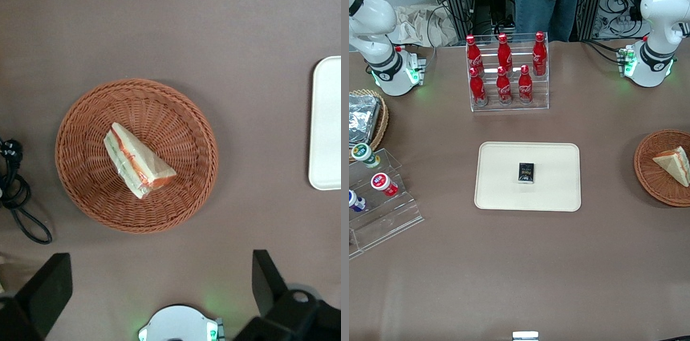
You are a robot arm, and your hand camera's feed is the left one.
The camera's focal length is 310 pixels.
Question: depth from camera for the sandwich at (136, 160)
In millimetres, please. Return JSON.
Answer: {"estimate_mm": 516}

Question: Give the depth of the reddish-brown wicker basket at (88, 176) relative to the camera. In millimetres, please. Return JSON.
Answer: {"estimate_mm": 606}

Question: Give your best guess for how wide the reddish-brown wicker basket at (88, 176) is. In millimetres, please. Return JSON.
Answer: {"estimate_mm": 291}

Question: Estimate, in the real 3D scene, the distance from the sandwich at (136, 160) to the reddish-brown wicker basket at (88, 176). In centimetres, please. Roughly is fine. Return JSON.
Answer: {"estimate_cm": 15}

